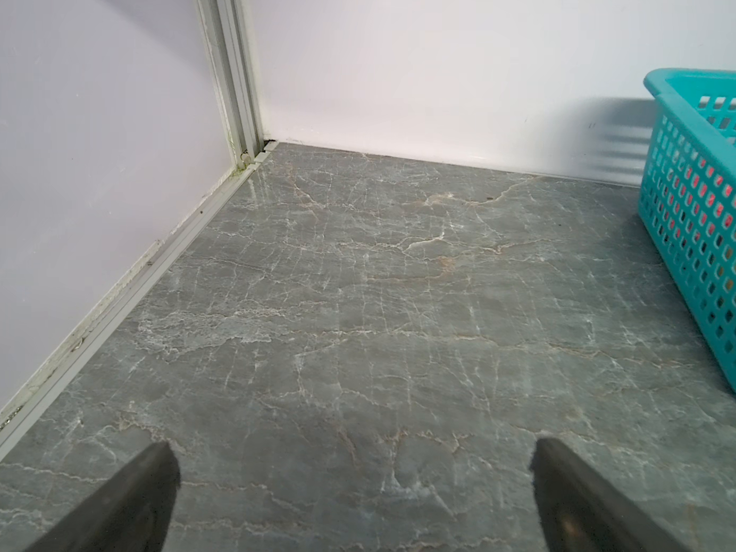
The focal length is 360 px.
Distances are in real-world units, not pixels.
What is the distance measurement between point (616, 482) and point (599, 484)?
14.4 cm

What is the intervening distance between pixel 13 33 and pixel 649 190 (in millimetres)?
469

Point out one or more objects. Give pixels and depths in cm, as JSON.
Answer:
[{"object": "basket", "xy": [724, 254], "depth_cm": 22.3}]

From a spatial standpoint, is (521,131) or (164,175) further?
(521,131)

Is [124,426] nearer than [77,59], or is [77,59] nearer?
[124,426]

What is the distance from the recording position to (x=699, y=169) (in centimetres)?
24.0

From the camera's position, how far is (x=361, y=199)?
14.14 inches

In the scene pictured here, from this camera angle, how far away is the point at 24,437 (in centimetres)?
19.9

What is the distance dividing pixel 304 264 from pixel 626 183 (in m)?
0.37

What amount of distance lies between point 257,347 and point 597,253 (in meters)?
0.28

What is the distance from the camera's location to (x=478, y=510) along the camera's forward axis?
0.18 m

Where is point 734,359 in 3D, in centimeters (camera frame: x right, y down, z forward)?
(20.9, 4.4, 22.0)

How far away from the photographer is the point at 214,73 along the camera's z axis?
1.246 feet

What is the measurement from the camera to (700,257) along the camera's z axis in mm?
243

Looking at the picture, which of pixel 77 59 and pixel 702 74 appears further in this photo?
pixel 702 74

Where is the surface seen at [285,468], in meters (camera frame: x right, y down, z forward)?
(-0.044, 0.094, 0.190)

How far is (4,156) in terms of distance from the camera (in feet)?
0.67

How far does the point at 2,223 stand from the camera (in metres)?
0.21
